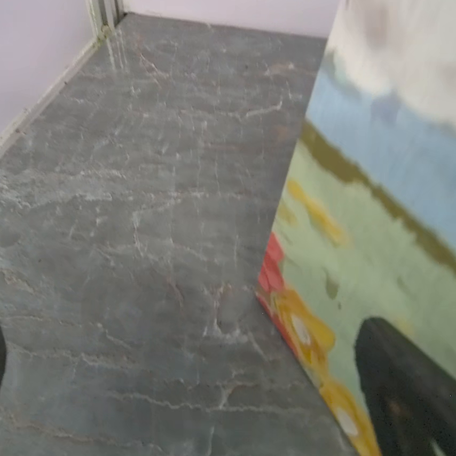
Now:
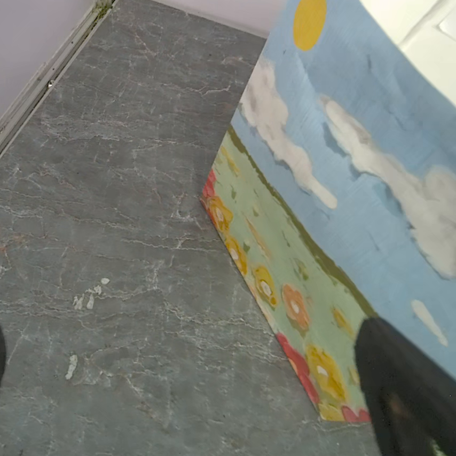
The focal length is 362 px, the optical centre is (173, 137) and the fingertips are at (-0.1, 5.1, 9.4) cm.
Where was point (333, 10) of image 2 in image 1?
out of view
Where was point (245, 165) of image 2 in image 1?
[362, 211]
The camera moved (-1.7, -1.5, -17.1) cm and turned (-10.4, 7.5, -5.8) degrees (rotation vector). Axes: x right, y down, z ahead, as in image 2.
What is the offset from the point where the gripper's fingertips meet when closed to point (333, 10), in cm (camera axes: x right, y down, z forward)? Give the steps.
Same point in image 1: out of view, so can't triangulate
Depth by eye ≈ 17.2 cm
Right of the camera ≈ 7.6 cm
Down from the camera ≈ -5.7 cm
From the fingertips = (right, down, depth) - fingertips = (7.6, -5.7, 17.2) - (-0.1, 5.1, 9.4) = (7.7, -10.8, 7.8) cm
Between the fingers? no
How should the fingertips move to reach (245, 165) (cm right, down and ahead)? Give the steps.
Same point in image 1: (362, 211)
Lens distortion: small
With the camera's turn undone = (362, 211) rotated by (10.4, -7.5, 5.8) degrees = (297, 157)
Disparity in x = 297 - 245 = 52 px
Pixels from centre = 297 - 173 = 124 px
Depth = (focal length * move right - pixels from centre * move ahead) / disparity = (362 * (-1.7) - 124 * (-17.1)) / 52 = (-615.4 - (-2120.4)) / 52 = 1505 / 52 = 28.9 cm
Right of the camera ≈ 5.8 cm
Down from the camera ≈ 2.0 cm
From the fingertips = (right, down, depth) - fingertips = (5.8, 2.0, 28.9) - (-0.1, 5.1, 9.4) = (5.9, -3.1, 19.5) cm
Between the fingers? no
